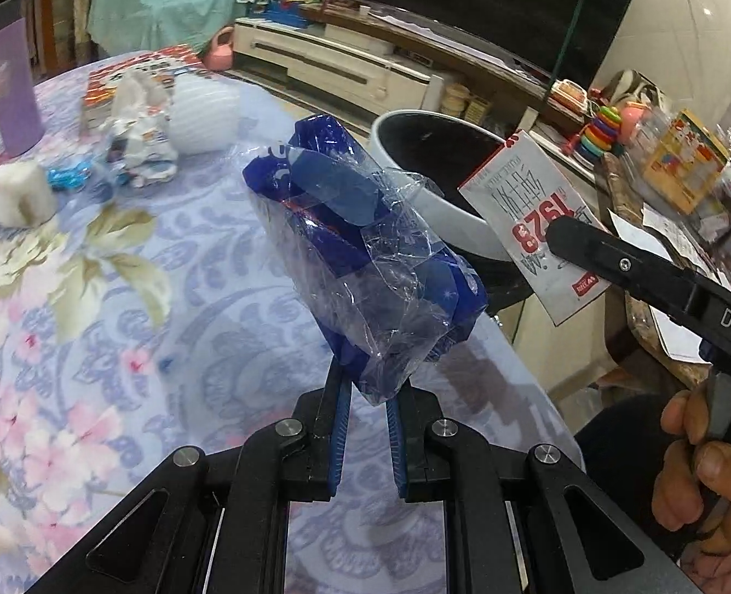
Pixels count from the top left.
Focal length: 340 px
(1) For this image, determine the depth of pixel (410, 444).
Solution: 76 millimeters, roughly.
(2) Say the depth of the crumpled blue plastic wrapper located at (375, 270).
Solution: Roughly 96 millimeters from the viewpoint.
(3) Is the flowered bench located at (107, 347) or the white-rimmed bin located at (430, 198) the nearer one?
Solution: Closer: the flowered bench
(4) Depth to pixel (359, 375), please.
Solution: Looks like 101 millimeters.
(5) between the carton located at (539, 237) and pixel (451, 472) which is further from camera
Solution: The carton located at (539, 237) is the more distant one.
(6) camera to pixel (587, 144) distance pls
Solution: I'd say 860 millimeters.
